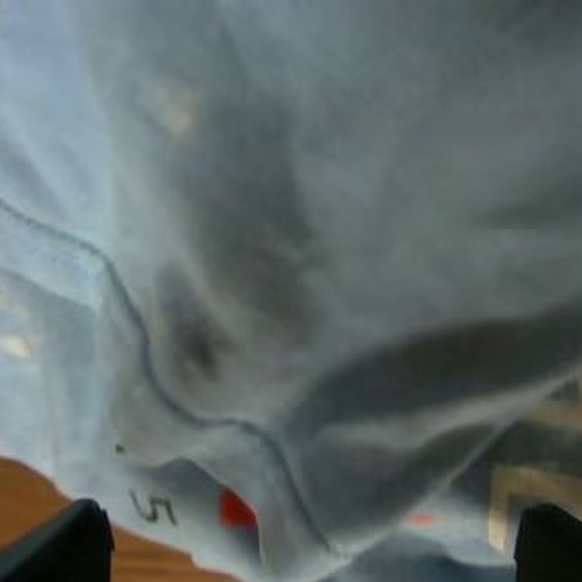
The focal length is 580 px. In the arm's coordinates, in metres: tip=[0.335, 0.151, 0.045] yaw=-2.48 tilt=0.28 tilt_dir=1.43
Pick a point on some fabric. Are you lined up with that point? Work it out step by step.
Fabric: pixel (359, 271)
Spot straight below the gripper: (350, 372)
Offset right in the image ≈ -0.001 m
Offset up in the image ≈ 0.022 m
Image right, in the arm's axes = (cos(yaw), sin(yaw)) = (cos(-2.48), sin(-2.48)) = (-0.789, -0.614)
Image up, in the arm's axes = (-sin(yaw), cos(yaw)) = (0.614, -0.789)
Move = offset right × image right + offset up × image up = -0.001 × (-0.789, -0.614) + 0.022 × (0.614, -0.789) = (0.014, -0.017) m
Target = tip + move = (0.335, 0.151) + (0.014, -0.017) = (0.349, 0.134) m
Length of the move = √(0.014² + (-0.017)²) = 0.022 m
Lined up (within 0.02 m)? 0.022 ≥ 0.02, so no
